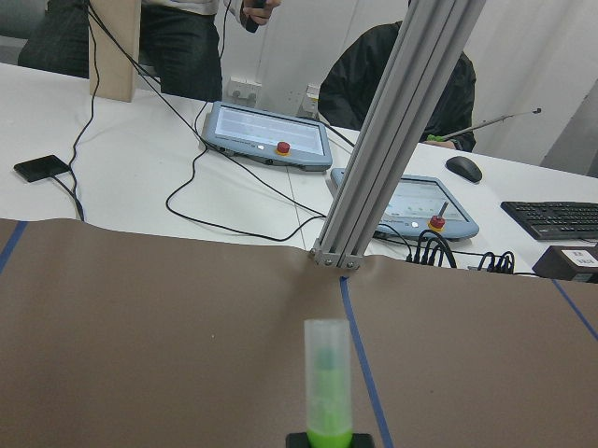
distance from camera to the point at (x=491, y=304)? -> 64 cm
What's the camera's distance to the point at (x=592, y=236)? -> 110 cm
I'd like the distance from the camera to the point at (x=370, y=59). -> 154 cm
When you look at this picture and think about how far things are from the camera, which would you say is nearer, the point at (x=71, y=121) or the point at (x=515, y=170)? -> The point at (x=71, y=121)
